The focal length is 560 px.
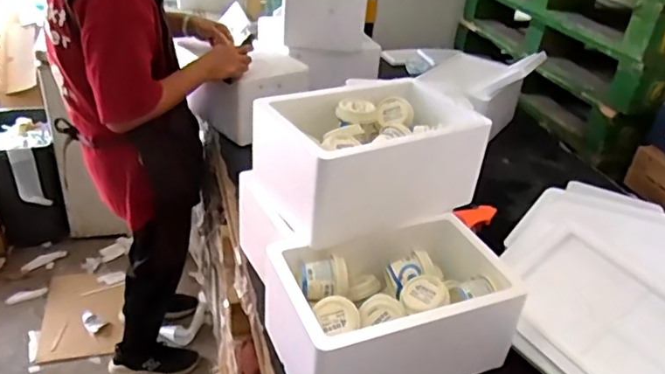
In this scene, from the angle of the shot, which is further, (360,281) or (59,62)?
(59,62)

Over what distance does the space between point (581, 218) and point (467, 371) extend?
38.0cm

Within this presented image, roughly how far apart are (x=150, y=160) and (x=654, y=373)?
1160mm

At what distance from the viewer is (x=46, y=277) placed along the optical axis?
6.710ft

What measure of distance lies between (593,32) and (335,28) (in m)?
0.76

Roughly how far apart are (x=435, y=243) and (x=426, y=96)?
27.6cm

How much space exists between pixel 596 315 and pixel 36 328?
1728 mm

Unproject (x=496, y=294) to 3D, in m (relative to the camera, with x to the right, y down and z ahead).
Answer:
(0.238, 0.157, 0.799)

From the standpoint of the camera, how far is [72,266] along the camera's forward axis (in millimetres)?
2114

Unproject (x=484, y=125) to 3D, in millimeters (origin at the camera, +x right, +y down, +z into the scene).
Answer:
(248, -100, 907)

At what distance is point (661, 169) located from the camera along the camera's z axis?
1.42m

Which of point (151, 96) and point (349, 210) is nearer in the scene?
point (349, 210)

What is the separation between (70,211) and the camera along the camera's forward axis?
219.6 centimetres

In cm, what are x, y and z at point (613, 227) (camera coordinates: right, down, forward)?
(51.4, 7.4, 100.2)

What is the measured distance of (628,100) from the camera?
5.030ft

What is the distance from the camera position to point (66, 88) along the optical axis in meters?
1.22

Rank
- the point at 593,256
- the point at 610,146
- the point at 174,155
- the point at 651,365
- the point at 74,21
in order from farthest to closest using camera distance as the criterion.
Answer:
the point at 610,146, the point at 174,155, the point at 74,21, the point at 593,256, the point at 651,365

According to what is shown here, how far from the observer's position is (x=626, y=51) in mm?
1494

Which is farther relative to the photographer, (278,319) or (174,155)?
(174,155)

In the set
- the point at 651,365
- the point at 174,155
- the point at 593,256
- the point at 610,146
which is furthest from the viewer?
the point at 610,146

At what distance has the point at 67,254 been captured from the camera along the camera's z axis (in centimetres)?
216.9

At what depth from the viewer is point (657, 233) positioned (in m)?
1.00

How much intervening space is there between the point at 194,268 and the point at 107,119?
3.552 ft
